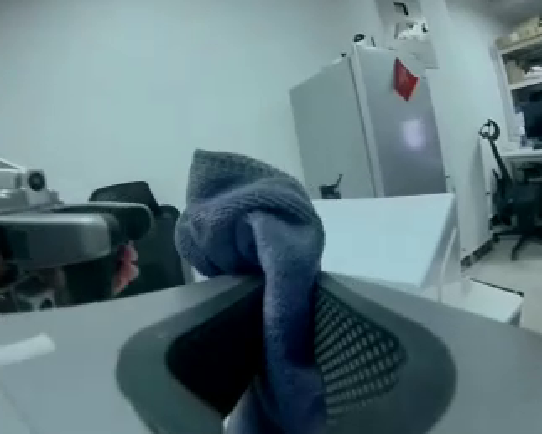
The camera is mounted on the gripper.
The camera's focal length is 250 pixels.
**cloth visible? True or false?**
True

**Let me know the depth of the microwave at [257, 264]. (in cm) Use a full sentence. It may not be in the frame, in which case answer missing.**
missing

